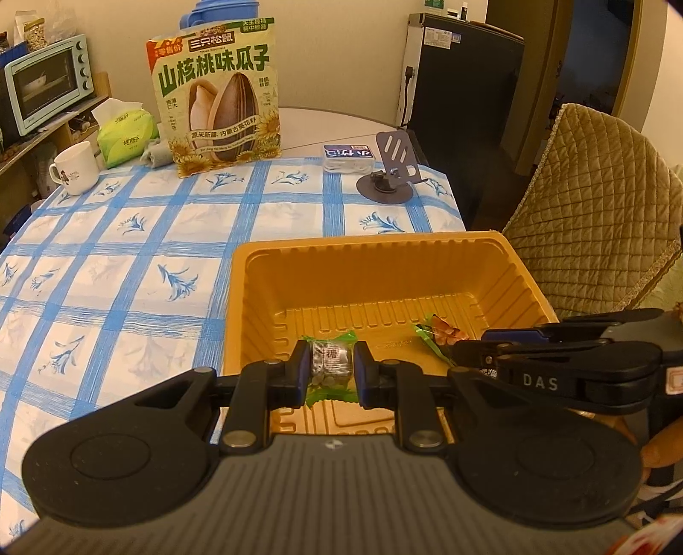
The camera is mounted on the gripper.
I'm trying to figure out if the tissue pack located at (124, 137) or the orange plastic tray located at (525, 282) is closer to the camera. Which?
(A) the orange plastic tray
(B) the tissue pack
(A) the orange plastic tray

The small green-wrapped candy located at (331, 363) or the large sunflower seed bag located at (218, 94): which one is farther away from the camera?
(A) the small green-wrapped candy
(B) the large sunflower seed bag
(B) the large sunflower seed bag

Give the depth of the white mug located at (75, 169) relative to the camera.
(A) 0.429 meters
(B) 0.766 meters
(C) 0.135 meters
(D) 0.240 meters
(A) 0.429 meters

between the small box located at (348, 156) and the phone stand located at (389, 171) which is further from camera
(A) the small box
(B) the phone stand
(A) the small box

